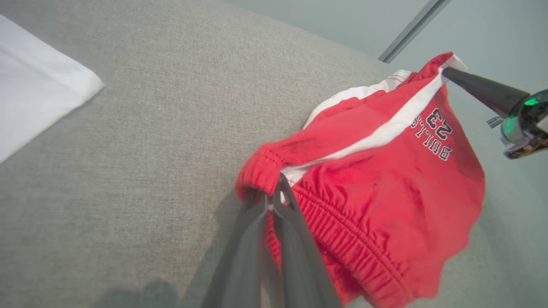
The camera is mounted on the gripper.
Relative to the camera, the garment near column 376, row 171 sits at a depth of 0.174 m.
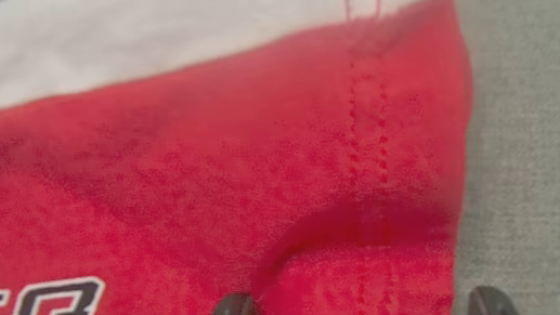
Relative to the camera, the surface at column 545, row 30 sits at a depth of 0.130 m.
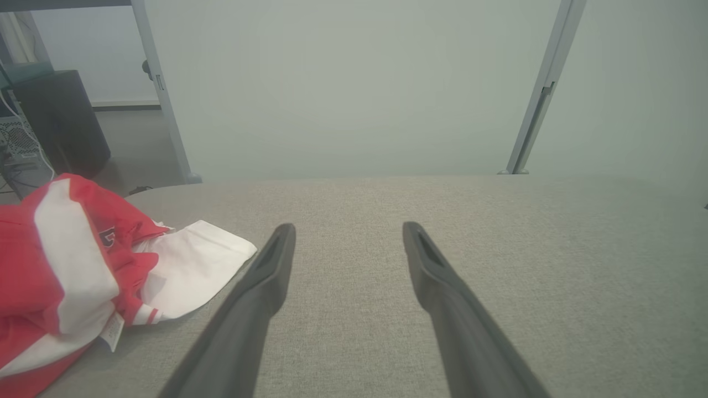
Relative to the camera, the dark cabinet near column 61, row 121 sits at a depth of 1.101 m.
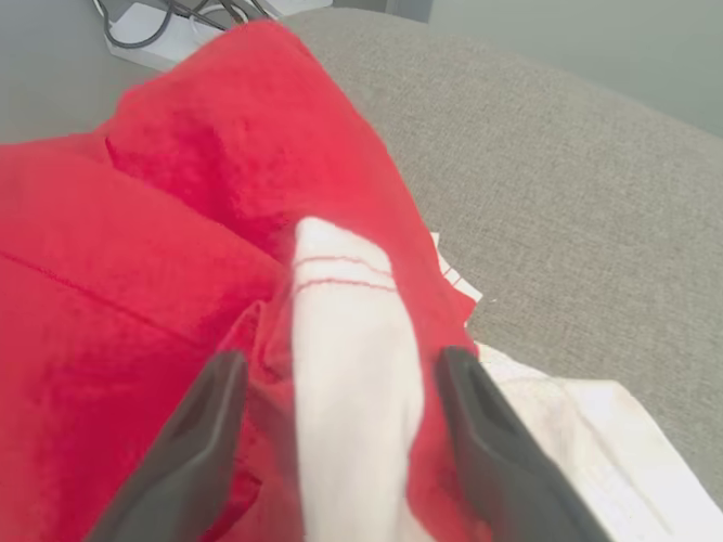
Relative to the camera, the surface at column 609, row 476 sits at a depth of 0.160 m.
